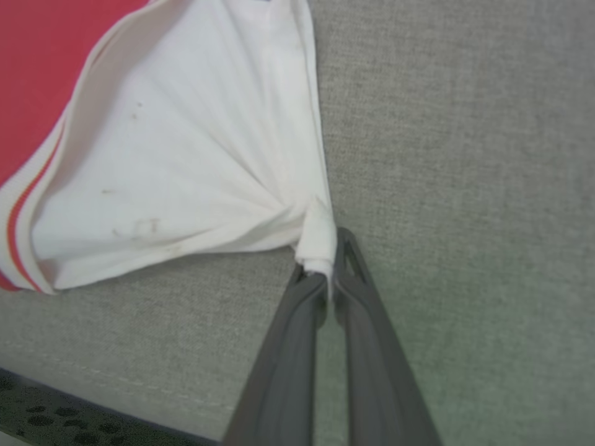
* **estimated depth of the spot at 488,153:** 0.126 meters.
* **est. distance the spot at 418,235 to the spot at 458,260:** 0.022 meters.
* **the spot at 535,266 distance from lens:** 0.127 meters.
* **measured depth of the spot at 418,235:** 0.132 meters.
* **3D distance between the spot at 477,303 and the spot at 488,153:** 0.068 meters.
